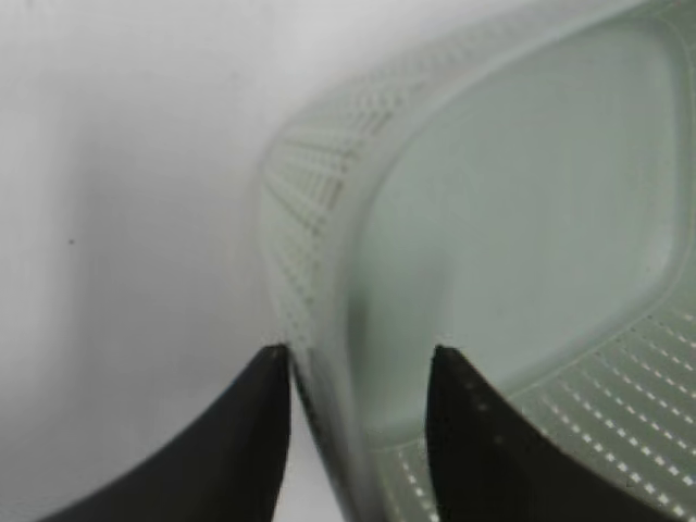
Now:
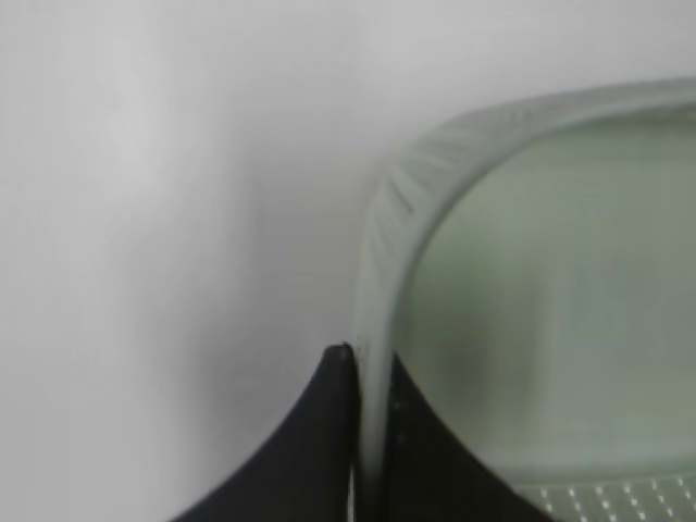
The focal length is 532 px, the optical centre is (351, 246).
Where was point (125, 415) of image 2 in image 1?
out of view
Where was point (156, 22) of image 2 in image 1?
out of view
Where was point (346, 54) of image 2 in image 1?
out of view
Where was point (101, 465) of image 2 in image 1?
out of view
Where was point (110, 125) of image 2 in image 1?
out of view
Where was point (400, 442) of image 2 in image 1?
on the gripper
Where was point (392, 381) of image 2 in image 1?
on the gripper
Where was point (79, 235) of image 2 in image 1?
out of view
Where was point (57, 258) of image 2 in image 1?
out of view
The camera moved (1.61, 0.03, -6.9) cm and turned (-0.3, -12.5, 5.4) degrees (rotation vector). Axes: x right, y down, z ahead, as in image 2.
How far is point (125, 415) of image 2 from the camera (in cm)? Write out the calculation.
In image 1: out of view, so can't triangulate
Estimated depth ≈ 21.7 cm
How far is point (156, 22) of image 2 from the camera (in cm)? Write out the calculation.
In image 1: out of view, so can't triangulate
Estimated depth ≈ 18.4 cm
